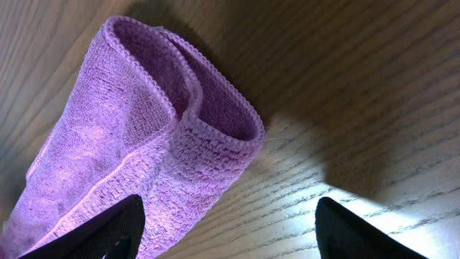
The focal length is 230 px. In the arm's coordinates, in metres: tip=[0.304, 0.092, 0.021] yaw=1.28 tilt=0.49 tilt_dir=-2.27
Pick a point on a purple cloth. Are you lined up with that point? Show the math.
Purple cloth: pixel (155, 137)
Where the gripper would land: (256, 180)
Error right in the picture ≈ -0.046 m
Error up in the picture ≈ 0.024 m
Picture right, in the arm's axes = (cos(yaw), sin(yaw)) = (cos(1.28), sin(1.28)) = (0.287, 0.958)
Picture up, in the arm's axes = (-sin(yaw), cos(yaw)) = (-0.958, 0.287)
Move = error right × picture right + error up × picture up = -0.046 × (0.287, 0.958) + 0.024 × (-0.958, 0.287) = (-0.036, -0.037) m
Target = tip + move = (0.304, 0.092) + (-0.036, -0.037) = (0.268, 0.055) m
Distance to move = √((-0.036)² + (-0.037)²) = 0.052 m
Lined up (within 0.02 m)? 0.052 ≥ 0.02, so no
